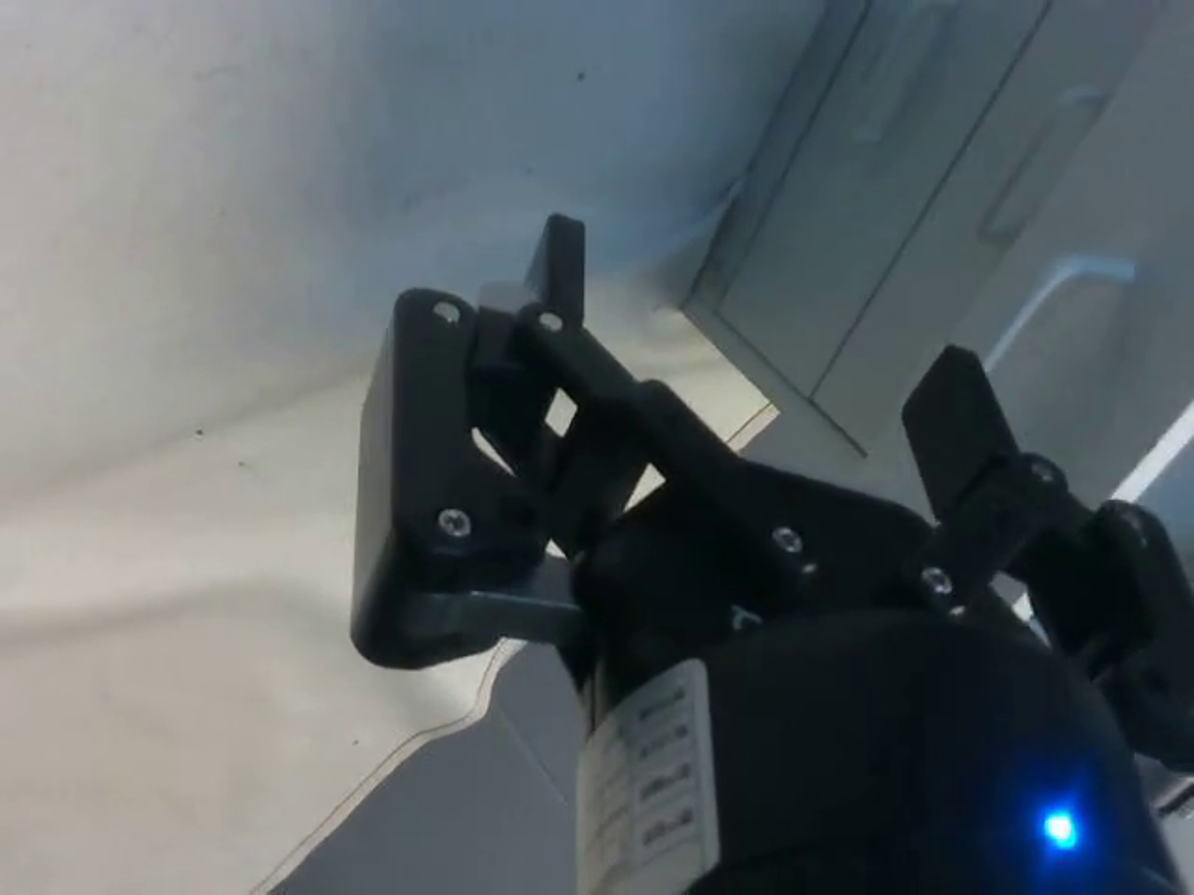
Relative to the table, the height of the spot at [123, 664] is 0.0 cm.
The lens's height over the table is 32.7 cm.
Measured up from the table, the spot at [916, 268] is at 10.7 cm.
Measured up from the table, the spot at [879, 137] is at 5.8 cm.
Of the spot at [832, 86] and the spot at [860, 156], the spot at [832, 86] is lower.
